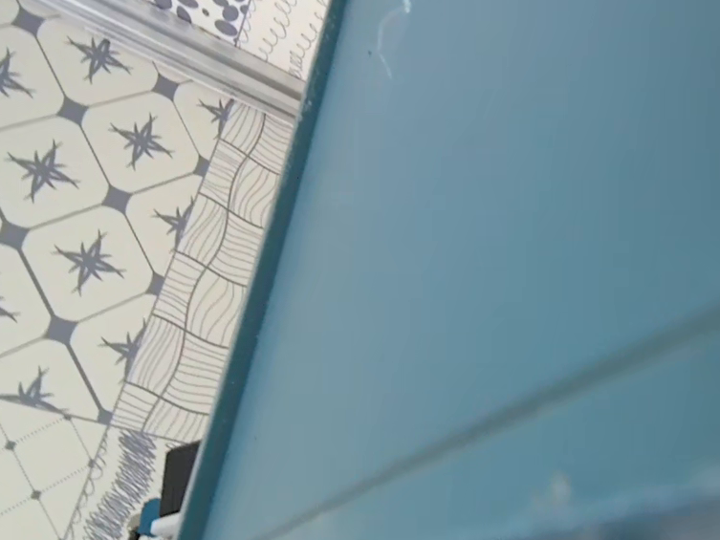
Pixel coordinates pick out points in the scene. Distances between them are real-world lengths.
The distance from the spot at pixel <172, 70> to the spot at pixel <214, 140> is 2.9 inches.
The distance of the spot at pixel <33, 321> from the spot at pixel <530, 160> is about 24.4 inches.
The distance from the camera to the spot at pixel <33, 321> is 24.2 inches.
